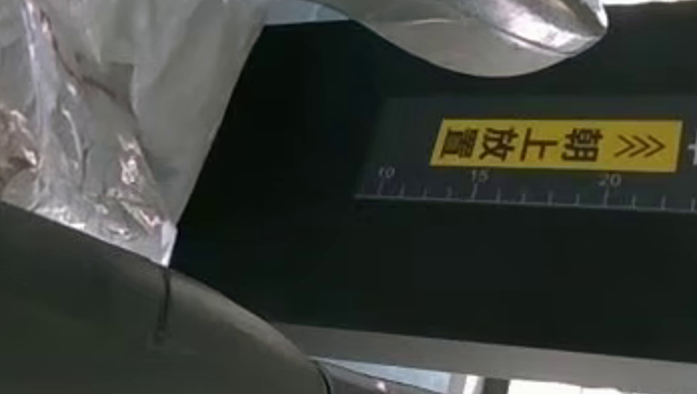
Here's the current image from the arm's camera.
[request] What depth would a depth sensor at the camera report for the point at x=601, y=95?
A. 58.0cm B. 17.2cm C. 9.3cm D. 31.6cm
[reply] D
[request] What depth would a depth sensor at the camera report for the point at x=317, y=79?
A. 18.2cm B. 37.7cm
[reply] B
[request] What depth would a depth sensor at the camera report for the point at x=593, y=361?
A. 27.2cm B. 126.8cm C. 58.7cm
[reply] A
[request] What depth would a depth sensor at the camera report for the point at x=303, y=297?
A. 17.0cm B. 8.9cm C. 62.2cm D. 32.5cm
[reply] D
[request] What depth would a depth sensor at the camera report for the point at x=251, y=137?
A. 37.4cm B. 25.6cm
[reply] A
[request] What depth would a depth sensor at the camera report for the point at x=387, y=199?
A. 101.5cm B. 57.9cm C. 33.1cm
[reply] C
